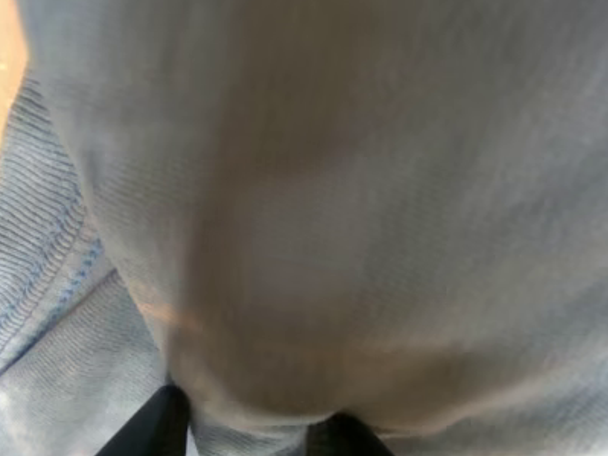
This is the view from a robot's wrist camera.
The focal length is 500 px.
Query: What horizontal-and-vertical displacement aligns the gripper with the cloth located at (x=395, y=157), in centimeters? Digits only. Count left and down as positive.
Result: (-2.2, -5.1)
